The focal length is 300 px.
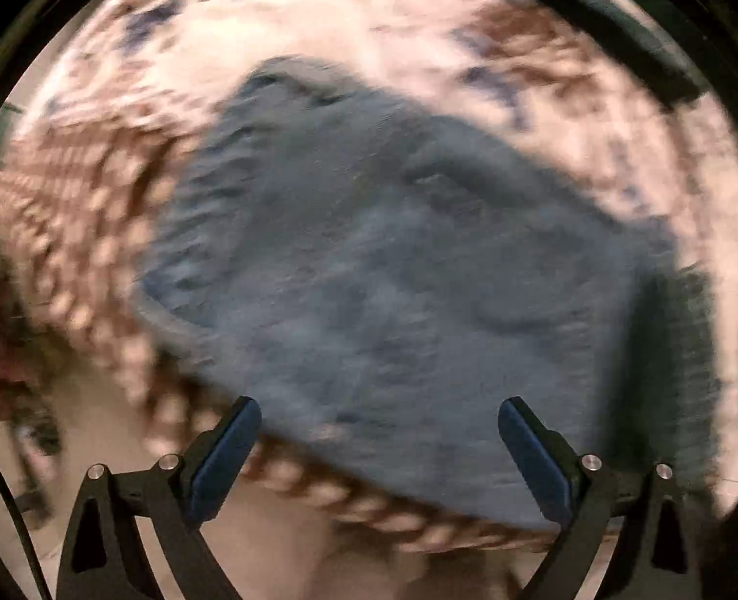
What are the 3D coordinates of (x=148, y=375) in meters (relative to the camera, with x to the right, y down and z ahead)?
(-0.110, 0.036, 0.116)

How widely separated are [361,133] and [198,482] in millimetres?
145

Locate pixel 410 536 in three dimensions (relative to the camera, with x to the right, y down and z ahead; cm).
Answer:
(2.2, 13.1, 12.8)

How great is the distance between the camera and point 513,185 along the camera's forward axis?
12.6cm

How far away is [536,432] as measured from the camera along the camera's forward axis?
7.5cm

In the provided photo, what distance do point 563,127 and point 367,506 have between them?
248 millimetres

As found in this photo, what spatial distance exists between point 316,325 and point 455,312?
59mm

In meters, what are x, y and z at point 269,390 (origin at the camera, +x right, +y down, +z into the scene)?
(-0.041, 0.037, 0.115)

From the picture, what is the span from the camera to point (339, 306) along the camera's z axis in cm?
12.0

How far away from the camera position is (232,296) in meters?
0.12

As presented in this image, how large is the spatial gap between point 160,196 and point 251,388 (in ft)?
0.34

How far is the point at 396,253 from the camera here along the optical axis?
0.405 ft

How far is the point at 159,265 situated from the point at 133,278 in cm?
1.8

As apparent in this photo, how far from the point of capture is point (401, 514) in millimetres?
125

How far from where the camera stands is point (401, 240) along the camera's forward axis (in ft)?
0.41

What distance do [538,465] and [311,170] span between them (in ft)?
0.46

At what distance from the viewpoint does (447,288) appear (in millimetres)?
125

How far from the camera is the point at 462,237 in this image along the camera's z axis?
4.99 inches
